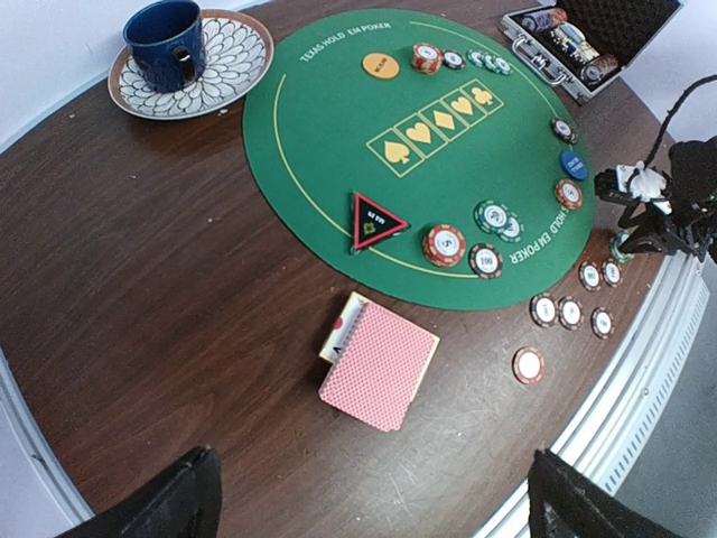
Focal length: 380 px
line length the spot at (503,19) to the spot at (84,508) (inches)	35
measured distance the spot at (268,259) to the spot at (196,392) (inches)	6
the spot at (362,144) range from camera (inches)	16
